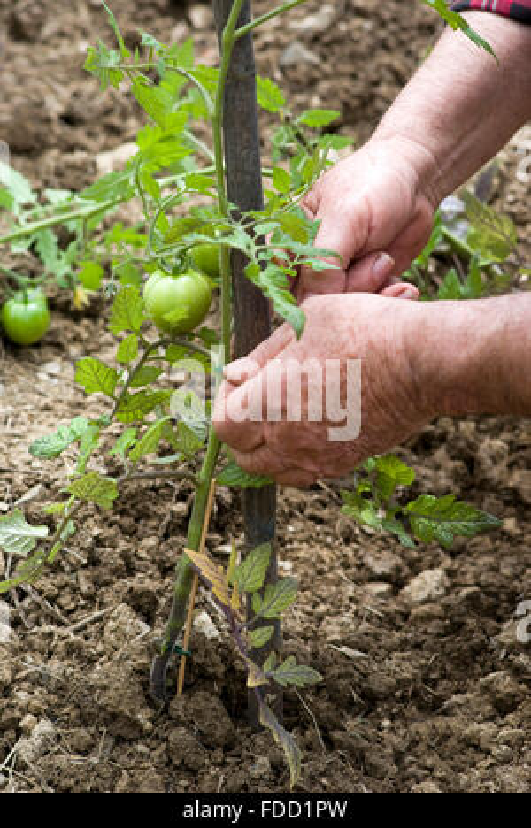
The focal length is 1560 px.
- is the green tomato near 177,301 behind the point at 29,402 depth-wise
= no
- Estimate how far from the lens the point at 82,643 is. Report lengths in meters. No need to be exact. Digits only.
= 1.22
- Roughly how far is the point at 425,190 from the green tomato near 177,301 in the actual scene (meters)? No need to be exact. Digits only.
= 0.25
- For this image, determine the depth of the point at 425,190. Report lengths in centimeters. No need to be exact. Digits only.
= 122
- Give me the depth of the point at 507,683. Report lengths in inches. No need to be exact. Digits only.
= 49
